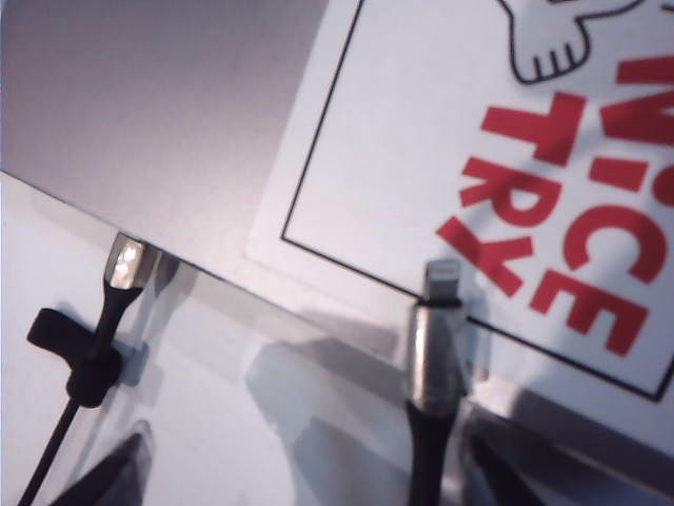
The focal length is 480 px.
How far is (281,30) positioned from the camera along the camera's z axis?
0.367 feet

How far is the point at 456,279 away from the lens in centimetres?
8.1

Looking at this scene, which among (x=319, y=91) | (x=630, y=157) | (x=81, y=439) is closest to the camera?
(x=630, y=157)

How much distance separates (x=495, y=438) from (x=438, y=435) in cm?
2.7

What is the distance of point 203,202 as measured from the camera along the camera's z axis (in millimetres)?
118

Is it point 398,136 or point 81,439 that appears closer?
point 398,136

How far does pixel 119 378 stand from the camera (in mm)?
156

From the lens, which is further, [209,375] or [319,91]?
[209,375]

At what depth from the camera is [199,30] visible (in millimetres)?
123

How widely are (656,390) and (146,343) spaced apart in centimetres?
13.6

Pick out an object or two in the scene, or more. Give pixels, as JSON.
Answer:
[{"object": "charging cable", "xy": [431, 423]}, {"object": "black tie-strap knot", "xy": [74, 349]}]

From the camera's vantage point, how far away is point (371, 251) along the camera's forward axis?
0.097 meters

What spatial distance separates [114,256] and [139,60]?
0.056m

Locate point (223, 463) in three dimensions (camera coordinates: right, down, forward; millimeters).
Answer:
(-34, 59, 135)

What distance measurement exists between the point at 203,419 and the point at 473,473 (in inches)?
3.22

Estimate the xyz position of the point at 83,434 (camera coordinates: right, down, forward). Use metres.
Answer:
(-0.088, 0.061, 0.162)

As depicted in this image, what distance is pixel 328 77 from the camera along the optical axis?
10.5 centimetres

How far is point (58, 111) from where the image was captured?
146 millimetres
